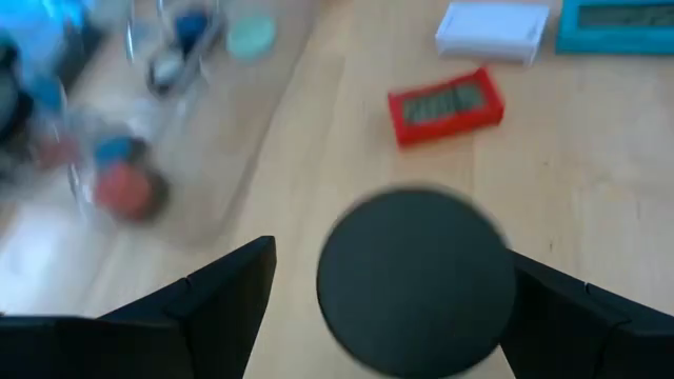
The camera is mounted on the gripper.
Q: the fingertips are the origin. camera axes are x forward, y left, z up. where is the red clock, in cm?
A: (9.3, -5.2, 6.9)
